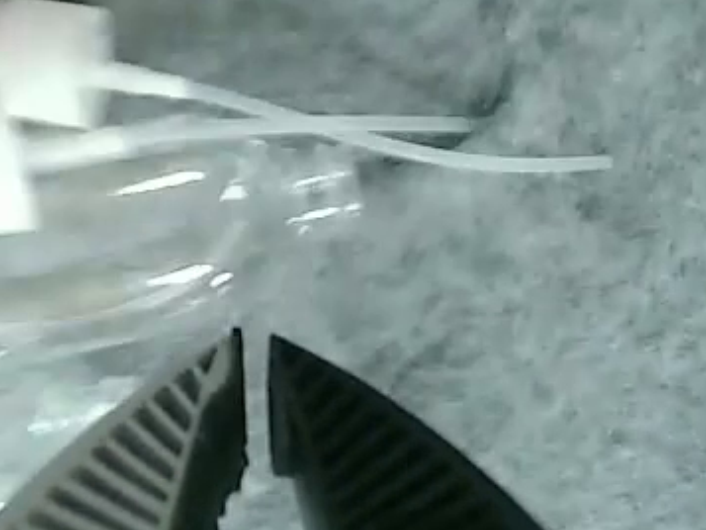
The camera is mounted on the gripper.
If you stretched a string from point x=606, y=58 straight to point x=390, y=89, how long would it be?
4.1 cm.
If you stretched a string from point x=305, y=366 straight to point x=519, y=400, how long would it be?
10.0 cm.
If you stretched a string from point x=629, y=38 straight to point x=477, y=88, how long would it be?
2.9 cm.
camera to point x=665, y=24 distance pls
16.6 cm.
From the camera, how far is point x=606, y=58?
16.9 cm.
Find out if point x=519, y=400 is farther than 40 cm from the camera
Nope.
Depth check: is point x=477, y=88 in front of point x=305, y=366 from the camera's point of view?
Nope.
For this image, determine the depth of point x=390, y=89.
17.2 cm.
